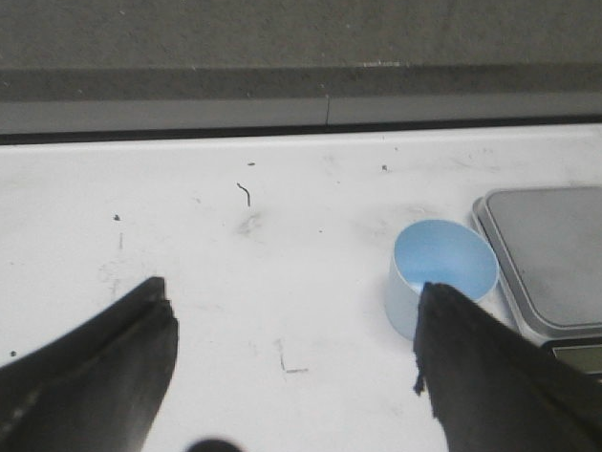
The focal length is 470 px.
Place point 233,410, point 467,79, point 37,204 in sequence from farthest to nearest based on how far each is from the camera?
1. point 467,79
2. point 37,204
3. point 233,410

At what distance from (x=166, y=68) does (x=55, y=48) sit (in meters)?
0.115

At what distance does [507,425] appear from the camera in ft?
0.260

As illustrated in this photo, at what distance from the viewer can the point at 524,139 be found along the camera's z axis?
0.552 m

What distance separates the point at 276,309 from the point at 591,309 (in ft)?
0.817

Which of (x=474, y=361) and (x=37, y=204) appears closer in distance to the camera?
(x=474, y=361)

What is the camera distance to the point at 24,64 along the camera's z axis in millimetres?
443

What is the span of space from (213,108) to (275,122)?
0.073m

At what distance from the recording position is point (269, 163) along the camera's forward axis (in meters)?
0.511

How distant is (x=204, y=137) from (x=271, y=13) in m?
0.160

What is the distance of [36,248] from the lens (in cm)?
42.7

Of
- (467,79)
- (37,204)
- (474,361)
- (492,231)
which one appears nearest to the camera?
(474,361)

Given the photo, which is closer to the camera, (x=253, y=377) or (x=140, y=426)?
(x=140, y=426)

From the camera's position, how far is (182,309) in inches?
15.63

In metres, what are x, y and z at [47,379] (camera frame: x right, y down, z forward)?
(-0.037, 0.022, 0.069)

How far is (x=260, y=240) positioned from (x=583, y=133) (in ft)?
1.366

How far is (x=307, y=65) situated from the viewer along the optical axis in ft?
1.525

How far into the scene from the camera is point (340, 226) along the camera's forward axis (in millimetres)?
460

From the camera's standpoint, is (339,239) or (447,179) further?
(447,179)

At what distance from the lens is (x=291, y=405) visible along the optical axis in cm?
35.3

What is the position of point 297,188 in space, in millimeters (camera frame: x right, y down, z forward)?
(-4, -39, 489)

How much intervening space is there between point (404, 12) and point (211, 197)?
313mm

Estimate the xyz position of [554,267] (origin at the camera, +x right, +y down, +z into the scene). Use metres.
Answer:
(0.211, 0.034, 0.393)
